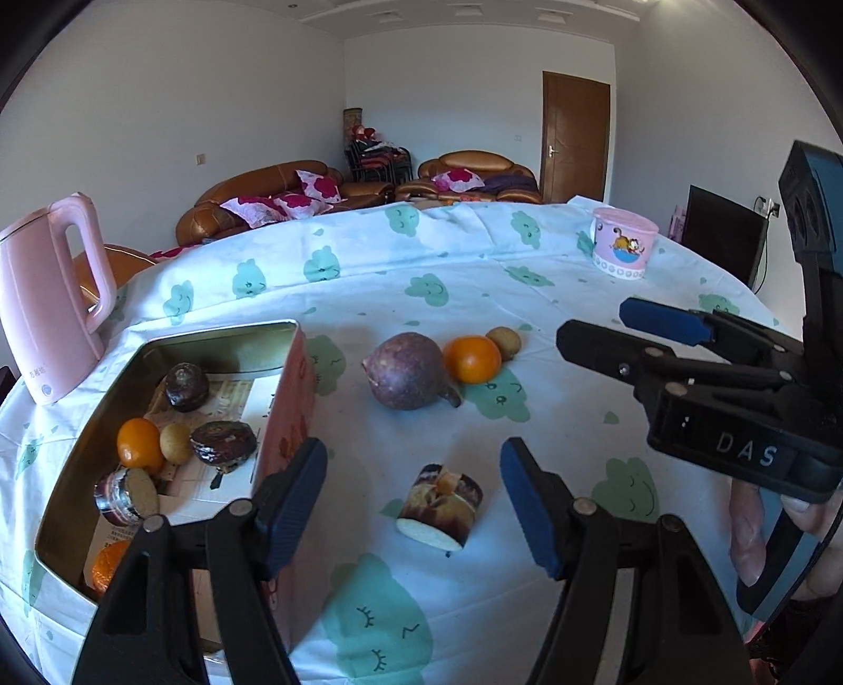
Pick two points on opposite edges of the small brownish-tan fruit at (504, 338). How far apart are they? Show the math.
Real span: about 2.5 cm
Endpoints: (496, 327), (516, 354)
Span in the image = sqrt((516 - 496)^2 + (354 - 327)^2) = 34 px
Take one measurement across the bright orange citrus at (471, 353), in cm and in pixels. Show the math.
Real span: about 3.2 cm
Endpoints: (469, 336), (477, 384)
Span in the image = sqrt((477 - 469)^2 + (384 - 336)^2) = 49 px
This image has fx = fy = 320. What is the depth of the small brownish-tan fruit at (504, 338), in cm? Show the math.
Distance from the camera = focal length * real span / span in the image = 320 * 2.5 / 34 = 23.5 cm
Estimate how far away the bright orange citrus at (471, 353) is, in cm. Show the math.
Distance from the camera = focal length * real span / span in the image = 320 * 3.2 / 49 = 20.9 cm
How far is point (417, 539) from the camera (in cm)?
13.4
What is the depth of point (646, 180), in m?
2.29
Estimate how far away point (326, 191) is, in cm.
263.4
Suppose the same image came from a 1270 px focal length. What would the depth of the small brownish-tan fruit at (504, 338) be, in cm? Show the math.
Distance from the camera = focal length * real span / span in the image = 1270 * 2.5 / 34 = 93.4 cm
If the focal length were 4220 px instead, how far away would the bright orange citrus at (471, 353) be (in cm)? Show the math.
Distance from the camera = focal length * real span / span in the image = 4220 * 3.2 / 49 = 275.6 cm
